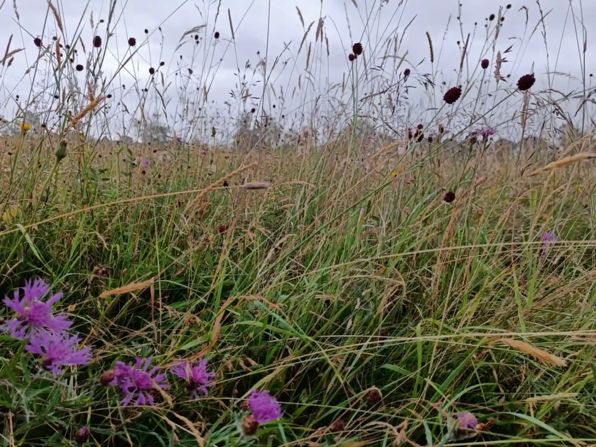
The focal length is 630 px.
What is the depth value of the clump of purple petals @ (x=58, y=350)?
approx. 42 cm

